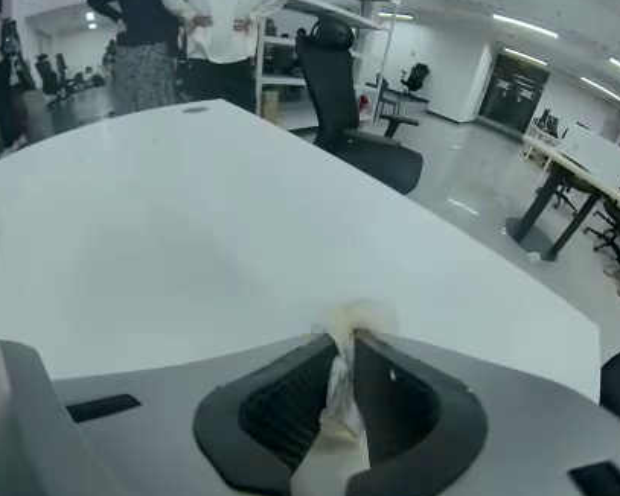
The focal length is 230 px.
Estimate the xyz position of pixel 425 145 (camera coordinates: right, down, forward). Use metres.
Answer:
(1.719, -1.542, 2.964)

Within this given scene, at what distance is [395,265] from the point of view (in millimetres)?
160

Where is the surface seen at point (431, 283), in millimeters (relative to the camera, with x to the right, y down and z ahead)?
(85, 27, 149)

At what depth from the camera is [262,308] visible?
0.434 ft

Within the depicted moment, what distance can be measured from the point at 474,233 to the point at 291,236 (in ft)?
5.895

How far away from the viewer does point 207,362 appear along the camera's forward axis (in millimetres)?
120

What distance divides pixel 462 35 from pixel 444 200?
5.402 metres

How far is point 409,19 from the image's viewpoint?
152.65 inches

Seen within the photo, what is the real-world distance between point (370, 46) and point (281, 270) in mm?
4051

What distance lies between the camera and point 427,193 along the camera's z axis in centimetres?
185.5

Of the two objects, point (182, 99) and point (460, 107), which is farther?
point (460, 107)

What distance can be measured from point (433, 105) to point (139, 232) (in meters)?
6.945

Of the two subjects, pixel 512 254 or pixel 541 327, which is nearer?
pixel 541 327

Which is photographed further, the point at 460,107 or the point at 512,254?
the point at 460,107

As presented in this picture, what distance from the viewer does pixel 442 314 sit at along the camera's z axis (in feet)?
0.432

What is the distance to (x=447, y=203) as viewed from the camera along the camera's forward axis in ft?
5.801

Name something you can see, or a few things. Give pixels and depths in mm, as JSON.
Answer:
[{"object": "tissue", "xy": [341, 406], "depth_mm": 103}]

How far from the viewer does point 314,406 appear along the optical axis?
0.308 feet
